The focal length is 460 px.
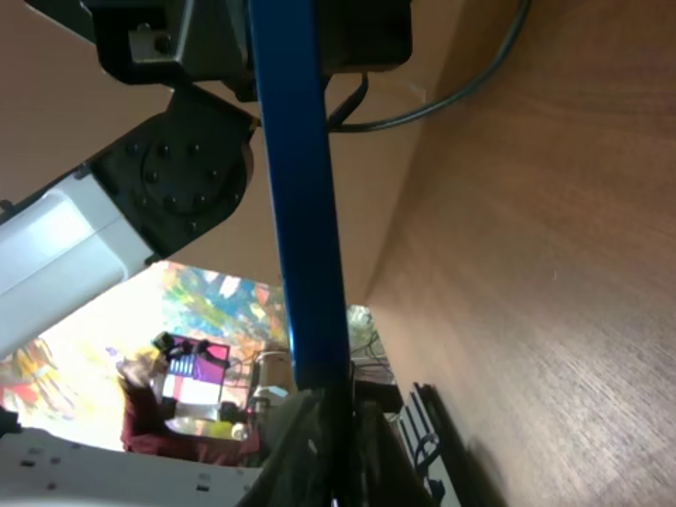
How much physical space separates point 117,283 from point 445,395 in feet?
1.231

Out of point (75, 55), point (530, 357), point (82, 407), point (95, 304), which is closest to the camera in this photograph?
point (530, 357)

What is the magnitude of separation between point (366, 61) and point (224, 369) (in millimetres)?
2612

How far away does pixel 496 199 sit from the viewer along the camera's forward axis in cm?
48.8

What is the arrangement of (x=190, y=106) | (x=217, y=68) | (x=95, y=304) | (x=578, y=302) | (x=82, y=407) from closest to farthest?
(x=217, y=68) → (x=190, y=106) → (x=578, y=302) → (x=95, y=304) → (x=82, y=407)

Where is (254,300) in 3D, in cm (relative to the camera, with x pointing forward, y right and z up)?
(270.7, -49.0, -27.8)

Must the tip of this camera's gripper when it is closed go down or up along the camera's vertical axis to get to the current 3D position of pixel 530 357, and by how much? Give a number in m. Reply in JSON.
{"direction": "down", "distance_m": 0.051}

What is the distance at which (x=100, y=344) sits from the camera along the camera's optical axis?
2.632 meters

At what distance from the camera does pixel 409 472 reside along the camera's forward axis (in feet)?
0.207

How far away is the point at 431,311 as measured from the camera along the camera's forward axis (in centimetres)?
58.2

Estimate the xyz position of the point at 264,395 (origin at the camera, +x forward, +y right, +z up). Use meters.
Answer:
(2.181, -0.349, -0.673)

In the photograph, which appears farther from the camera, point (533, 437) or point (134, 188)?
point (533, 437)

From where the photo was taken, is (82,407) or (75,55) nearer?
(75,55)

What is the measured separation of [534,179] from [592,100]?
0.272 ft

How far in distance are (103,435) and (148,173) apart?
10.367 feet

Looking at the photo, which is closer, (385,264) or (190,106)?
(190,106)

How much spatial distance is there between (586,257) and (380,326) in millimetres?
461

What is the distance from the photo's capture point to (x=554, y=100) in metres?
0.423

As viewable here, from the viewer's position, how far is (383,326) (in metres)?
0.758

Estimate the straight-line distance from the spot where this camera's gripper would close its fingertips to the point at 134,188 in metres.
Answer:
0.171

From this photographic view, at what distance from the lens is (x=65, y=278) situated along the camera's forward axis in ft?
0.768

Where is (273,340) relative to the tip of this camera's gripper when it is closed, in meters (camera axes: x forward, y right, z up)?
(2.681, -0.386, -0.489)

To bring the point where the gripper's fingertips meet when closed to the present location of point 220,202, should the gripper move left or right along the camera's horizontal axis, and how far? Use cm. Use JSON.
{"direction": "left", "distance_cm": 5.9}

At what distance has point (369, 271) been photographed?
862 mm

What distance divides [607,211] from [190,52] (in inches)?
11.94

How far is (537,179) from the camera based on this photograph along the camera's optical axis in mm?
420

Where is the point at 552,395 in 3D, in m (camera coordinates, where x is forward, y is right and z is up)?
(0.339, 0.162, -0.107)
